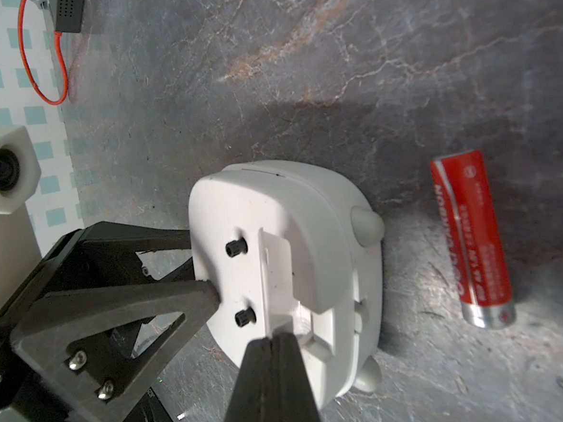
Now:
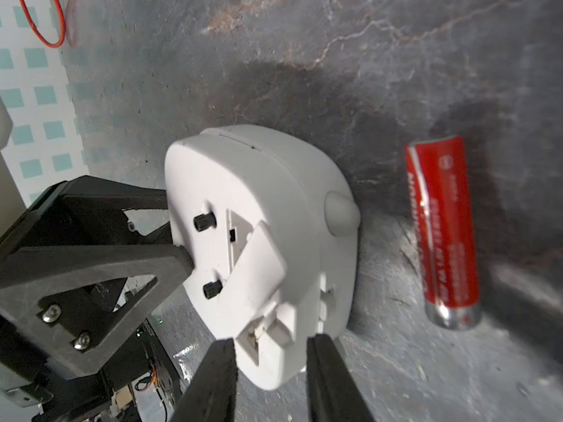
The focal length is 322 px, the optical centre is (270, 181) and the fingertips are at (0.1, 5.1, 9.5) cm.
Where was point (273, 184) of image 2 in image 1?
[304, 202]
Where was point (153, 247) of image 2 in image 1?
[180, 283]
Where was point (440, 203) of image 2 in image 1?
[468, 208]
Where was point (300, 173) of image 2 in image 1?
[327, 192]
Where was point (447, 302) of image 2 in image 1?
[484, 301]
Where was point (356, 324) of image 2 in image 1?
[388, 344]
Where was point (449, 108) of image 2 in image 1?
[464, 128]
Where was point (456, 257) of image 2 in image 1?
[488, 256]
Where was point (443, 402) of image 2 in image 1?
[486, 413]
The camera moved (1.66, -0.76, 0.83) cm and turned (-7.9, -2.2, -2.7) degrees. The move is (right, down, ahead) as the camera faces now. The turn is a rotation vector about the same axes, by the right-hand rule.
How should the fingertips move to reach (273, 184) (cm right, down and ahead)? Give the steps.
Same point in image 1: (304, 202)
Lens distortion: small
Without the rotation = (304, 202) rotated by (7.9, 2.2, 2.7) degrees = (317, 159)
Disparity in x = 317 - 273 = 44 px
Pixels from centre = 317 - 270 = 47 px
Depth = (focal length × move right - pixels from centre × move ahead) / disparity = (322 × 1.66 - 47 × 0.83) / 44 = (534.52 - 39.01) / 44 = 495.51 / 44 = 11.3 cm
Right of the camera = (x - centre x) × depth / focal length = (273 - 270) × 11.3 / 322 = 0.1 cm
Down from the camera = (y - centre y) × depth / focal length = (184 - 181) × 11.3 / 322 = 0.1 cm
From the fingertips = (right, down, depth) - fingertips = (0.1, 0.1, 11.3) - (0.1, 5.1, 9.5) = (0.0, -5.0, 1.8) cm
Is that point where the fingertips would close? no
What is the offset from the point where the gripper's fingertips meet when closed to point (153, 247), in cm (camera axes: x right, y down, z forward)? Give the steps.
Same point in image 1: (180, 283)
Lens distortion: small
Without the rotation = (180, 283) rotated by (7.9, 2.2, 2.7) degrees = (192, 231)
Disparity in x = 192 - 153 = 39 px
Pixels from centre = 192 - 270 = -78 px
Depth = (focal length × move right - pixels from centre × move ahead) / disparity = (322 × 1.66 - (-78) × 0.83) / 39 = (534.52 - (-64.74)) / 39 = 599.26 / 39 = 15.4 cm
Right of the camera ≈ -5.6 cm
Down from the camera ≈ 3.0 cm
From the fingertips = (right, down, depth) - fingertips = (-5.6, 3.0, 15.4) - (0.1, 5.1, 9.5) = (-5.7, -2.1, 5.9) cm
Is that point where the fingertips would close? no
